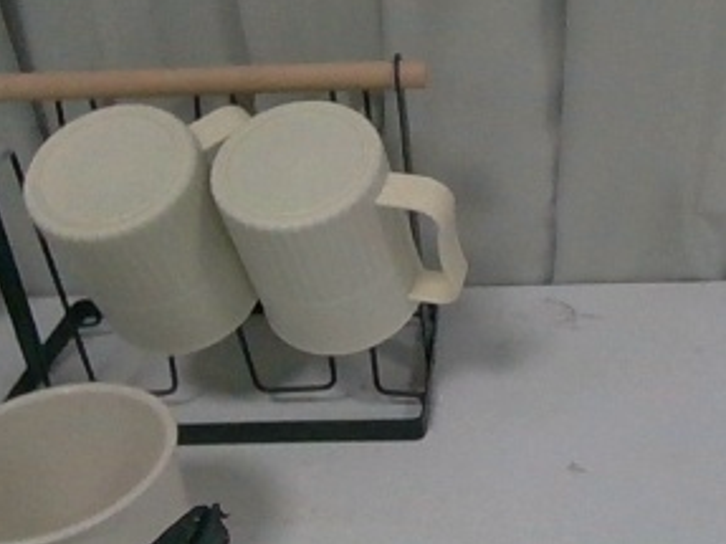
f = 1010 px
[request] Has pixel column 92, row 24 got more than 1 metre of space between it and the camera?
[reply] no
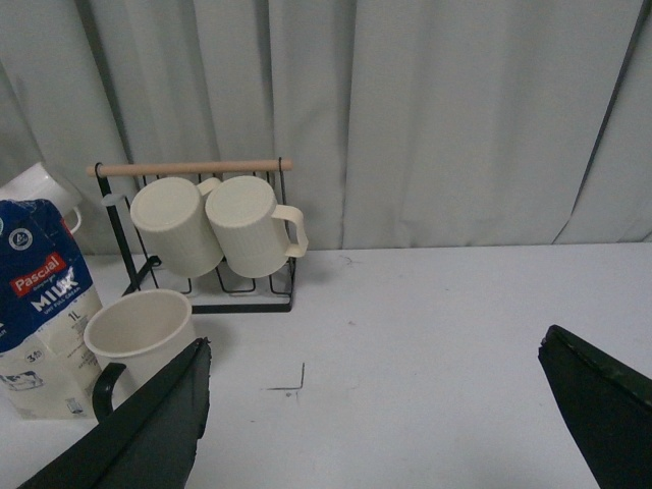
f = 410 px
[request] Has pixel column 385, row 118 got more than 0.2 metres of space between it and the camera?
[reply] yes
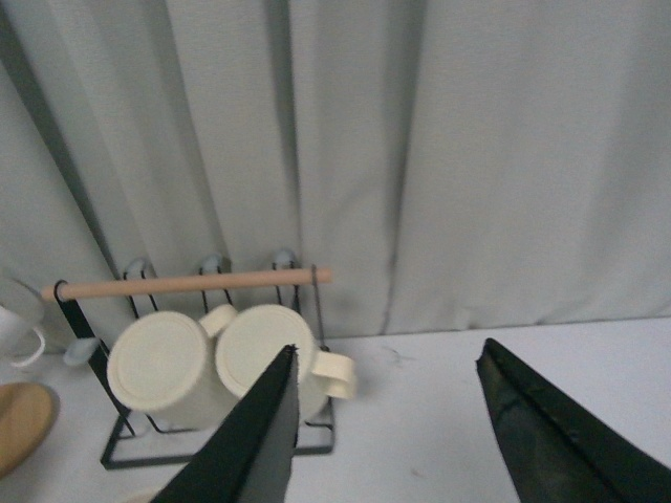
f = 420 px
[request] Has pixel column 222, row 210 got more than 0.5 metres of space between it and the camera?
[reply] no
